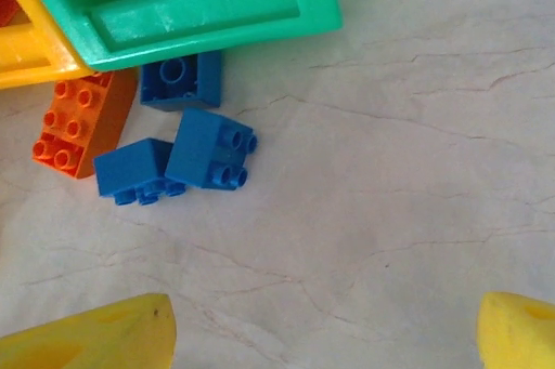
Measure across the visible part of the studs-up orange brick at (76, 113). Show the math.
True size ≈ 3.7 cm
Edges: (51, 105), (121, 130)
Size in pixels = √((121 - 51)² + (130 - 105)²) = 74 px
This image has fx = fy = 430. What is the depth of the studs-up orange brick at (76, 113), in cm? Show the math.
Distance from the camera = focal length · true size / size in pixels = 430 · 3.7 / 74 = 21.5 cm
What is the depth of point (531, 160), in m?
0.171
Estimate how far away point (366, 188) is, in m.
0.188
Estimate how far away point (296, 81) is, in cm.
20.3
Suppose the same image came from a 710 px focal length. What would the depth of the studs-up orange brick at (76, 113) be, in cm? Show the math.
Distance from the camera = focal length · true size / size in pixels = 710 · 3.7 / 74 = 35.5 cm
